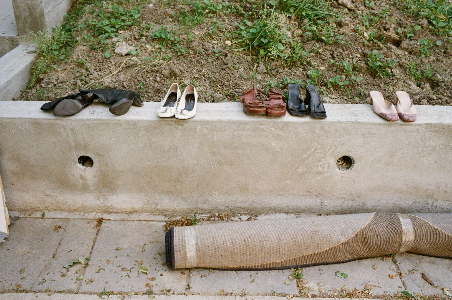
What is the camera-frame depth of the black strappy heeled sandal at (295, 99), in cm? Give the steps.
Edge pixels: (289, 83), (299, 116)
True span across the line of sight ≈ 27.4 cm
Span in pixels = √((299 − 289)² + (116 − 83)²) = 34 px
Focal length ≈ 350 px
Depth = focal length × true span / span in pixels = 350 × 27.4 / 34 = 282.1 cm
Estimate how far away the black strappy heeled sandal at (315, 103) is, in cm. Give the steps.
Edge pixels: (306, 85), (319, 118)
True span across the line of sight ≈ 28.7 cm
Span in pixels = √((319 − 306)² + (118 − 85)²) = 35 px
Depth = focal length × true span / span in pixels = 350 × 28.7 / 35 = 287.0 cm
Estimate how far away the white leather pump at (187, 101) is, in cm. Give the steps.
Edge pixels: (191, 84), (181, 119)
True span across the line of sight ≈ 29.4 cm
Span in pixels = √((191 − 181)² + (119 − 84)²) = 36 px
Depth = focal length × true span / span in pixels = 350 × 29.4 / 36 = 285.8 cm
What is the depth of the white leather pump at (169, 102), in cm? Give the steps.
Edge pixels: (177, 83), (162, 117)
True span across the line of sight ≈ 30.7 cm
Span in pixels = √((177 − 162)² + (117 − 83)²) = 37 px
Depth = focal length × true span / span in pixels = 350 × 30.7 / 37 = 290.4 cm
